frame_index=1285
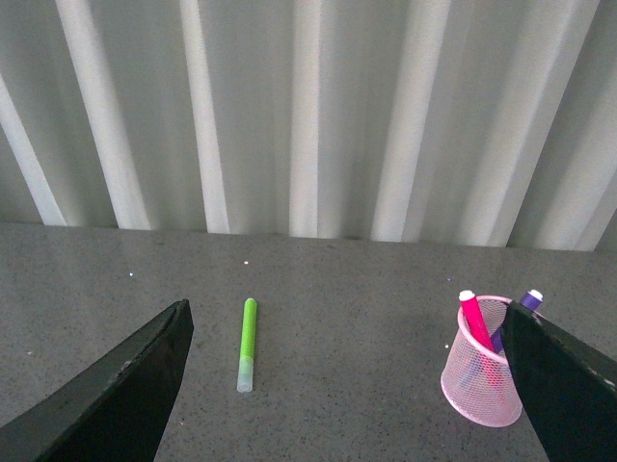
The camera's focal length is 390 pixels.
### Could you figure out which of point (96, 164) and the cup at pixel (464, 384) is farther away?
Point (96, 164)

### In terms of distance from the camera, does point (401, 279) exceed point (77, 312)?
Yes

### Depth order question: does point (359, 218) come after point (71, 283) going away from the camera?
Yes

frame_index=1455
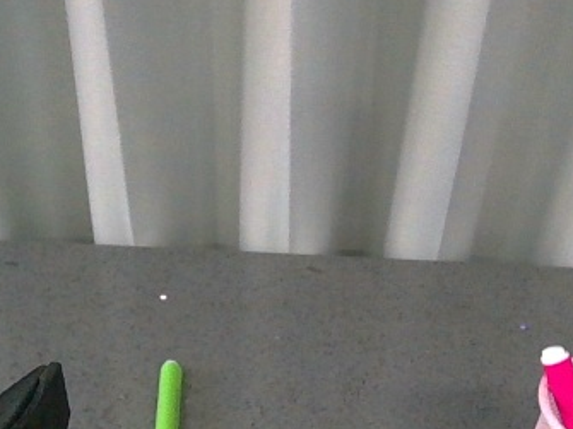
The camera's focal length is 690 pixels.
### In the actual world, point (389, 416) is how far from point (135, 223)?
31 cm

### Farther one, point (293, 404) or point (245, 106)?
Point (245, 106)

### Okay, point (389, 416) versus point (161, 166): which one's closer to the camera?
Point (389, 416)

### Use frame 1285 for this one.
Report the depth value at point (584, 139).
59 cm

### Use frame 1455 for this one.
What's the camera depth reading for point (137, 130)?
61 cm

